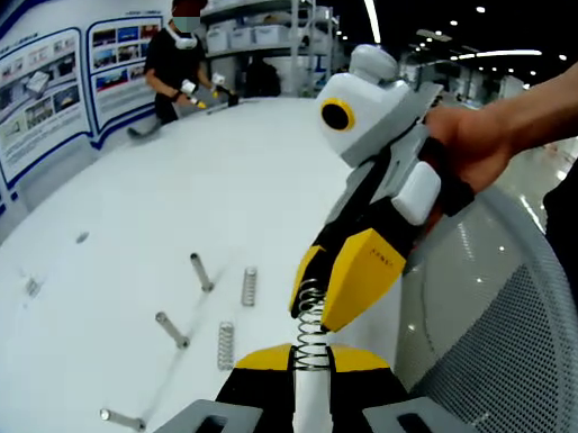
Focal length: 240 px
The range from the camera to point <186, 277> is 0.298 m.
Of point <148, 232> and point <379, 276>, the camera is closer to point <379, 276>.
The distance of point <134, 261> from point <379, 276> is about 0.366 m.
Point <349, 290> sits 0.106 m from the camera.
